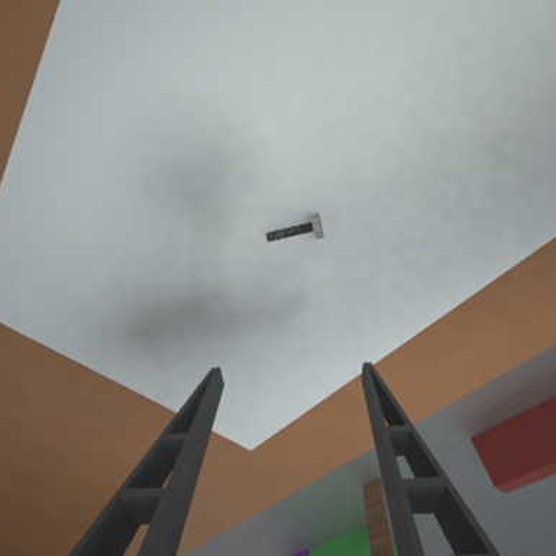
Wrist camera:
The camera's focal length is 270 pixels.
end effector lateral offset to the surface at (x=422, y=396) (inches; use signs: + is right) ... 5.2
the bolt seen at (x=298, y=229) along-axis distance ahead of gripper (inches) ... 4.3
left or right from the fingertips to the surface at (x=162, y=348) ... left
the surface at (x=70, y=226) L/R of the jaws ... left
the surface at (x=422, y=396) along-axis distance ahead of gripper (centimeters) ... 11.2
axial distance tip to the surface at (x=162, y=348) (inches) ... 5.0
